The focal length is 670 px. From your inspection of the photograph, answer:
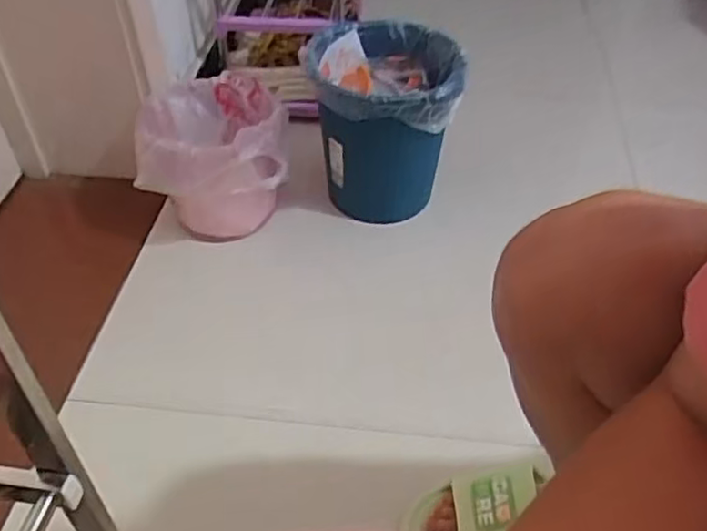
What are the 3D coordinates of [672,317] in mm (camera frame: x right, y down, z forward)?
(173, 28, 357)

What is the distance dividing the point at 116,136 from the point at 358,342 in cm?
67.5

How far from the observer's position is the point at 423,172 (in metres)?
1.035

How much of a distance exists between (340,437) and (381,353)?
0.195m

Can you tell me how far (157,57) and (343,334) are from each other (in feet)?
2.472

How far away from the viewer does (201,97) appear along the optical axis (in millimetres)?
1074

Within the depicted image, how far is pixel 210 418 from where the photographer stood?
838mm

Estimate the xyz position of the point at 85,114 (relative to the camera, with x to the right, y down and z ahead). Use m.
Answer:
(-0.501, -0.282, 1.253)

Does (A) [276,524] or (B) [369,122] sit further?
(B) [369,122]

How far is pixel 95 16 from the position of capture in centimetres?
106.3

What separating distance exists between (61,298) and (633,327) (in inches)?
39.58

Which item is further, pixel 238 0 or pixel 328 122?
pixel 238 0

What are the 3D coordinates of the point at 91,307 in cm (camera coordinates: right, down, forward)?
(-45.1, 7.2, 115.9)

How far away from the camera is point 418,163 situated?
1.016 metres

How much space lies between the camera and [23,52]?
1.125m

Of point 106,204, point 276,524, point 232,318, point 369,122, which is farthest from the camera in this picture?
point 106,204

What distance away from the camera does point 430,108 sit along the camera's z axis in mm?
927

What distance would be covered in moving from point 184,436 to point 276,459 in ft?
0.387

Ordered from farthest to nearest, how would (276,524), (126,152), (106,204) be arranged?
(126,152) > (106,204) > (276,524)

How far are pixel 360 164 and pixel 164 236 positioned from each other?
0.332 m

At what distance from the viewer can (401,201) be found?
107.9cm

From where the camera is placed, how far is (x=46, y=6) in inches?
41.31

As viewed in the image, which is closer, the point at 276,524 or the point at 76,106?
the point at 276,524
